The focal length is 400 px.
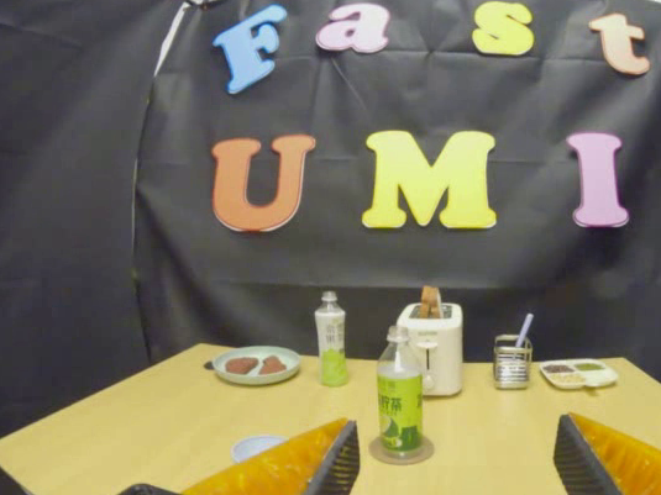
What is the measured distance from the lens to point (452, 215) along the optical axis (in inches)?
38.38

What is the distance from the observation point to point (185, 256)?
3.700 feet

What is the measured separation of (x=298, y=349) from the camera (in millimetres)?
1042

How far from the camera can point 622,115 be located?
84.6 centimetres

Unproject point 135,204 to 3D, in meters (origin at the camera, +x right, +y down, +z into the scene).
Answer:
(-0.655, -0.162, 1.176)

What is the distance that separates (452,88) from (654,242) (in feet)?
2.476

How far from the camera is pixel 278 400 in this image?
27.13 inches

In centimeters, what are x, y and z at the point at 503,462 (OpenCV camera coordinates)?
(20.5, 32.9, 41.6)

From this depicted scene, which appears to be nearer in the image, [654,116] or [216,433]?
[216,433]

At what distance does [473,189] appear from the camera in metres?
0.966

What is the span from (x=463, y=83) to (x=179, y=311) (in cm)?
111.1

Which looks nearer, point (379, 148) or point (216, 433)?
point (216, 433)

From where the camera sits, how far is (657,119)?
2.653 ft

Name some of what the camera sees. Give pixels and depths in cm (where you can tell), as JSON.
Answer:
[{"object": "plate", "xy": [256, 364], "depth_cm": 86.7}, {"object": "white toaster", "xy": [433, 347], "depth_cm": 67.7}, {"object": "round coaster", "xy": [400, 453], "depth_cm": 47.2}, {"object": "wire holder", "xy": [512, 361]}, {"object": "clear bottle", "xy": [399, 394]}, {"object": "small tray", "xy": [578, 375], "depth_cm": 64.0}]

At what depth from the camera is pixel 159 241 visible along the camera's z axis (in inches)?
45.51

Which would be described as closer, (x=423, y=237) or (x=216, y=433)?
(x=216, y=433)

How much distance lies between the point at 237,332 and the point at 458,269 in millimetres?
638

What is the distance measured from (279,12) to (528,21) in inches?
32.31
